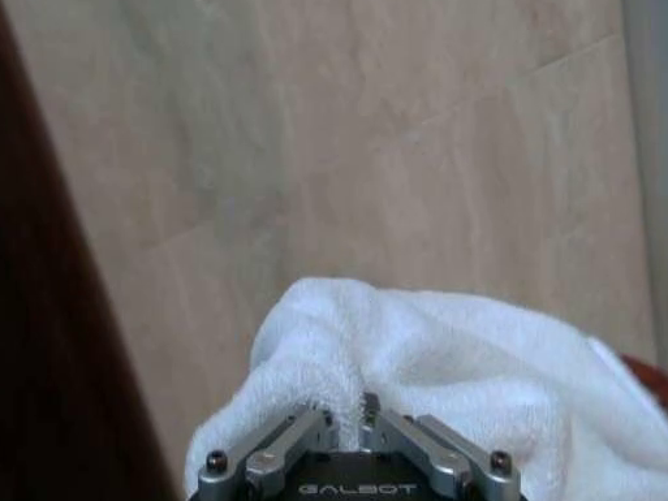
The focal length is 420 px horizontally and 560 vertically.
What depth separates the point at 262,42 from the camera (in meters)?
0.392

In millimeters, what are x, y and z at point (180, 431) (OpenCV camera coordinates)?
(-165, 145, 442)

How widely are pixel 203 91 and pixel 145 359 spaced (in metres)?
0.214

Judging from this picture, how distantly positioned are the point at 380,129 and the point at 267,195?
4.72 inches

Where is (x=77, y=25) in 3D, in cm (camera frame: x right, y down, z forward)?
(-23.5, -15.5, 38.1)

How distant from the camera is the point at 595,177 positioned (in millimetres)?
430

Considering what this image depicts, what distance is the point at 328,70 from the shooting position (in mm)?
399

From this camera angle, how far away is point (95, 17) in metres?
0.381

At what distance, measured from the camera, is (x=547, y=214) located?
1.419 ft

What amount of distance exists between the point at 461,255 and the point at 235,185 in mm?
233

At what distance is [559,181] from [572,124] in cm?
4.2

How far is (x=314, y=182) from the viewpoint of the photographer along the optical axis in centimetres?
41.3

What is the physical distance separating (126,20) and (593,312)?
0.514m

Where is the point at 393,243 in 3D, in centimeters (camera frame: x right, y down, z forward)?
(6.0, -0.5, 42.6)

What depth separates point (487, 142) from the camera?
16.47 inches

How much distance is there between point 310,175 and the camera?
41.2 centimetres

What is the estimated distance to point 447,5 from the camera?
1.299 feet

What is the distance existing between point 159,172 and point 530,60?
0.364 meters
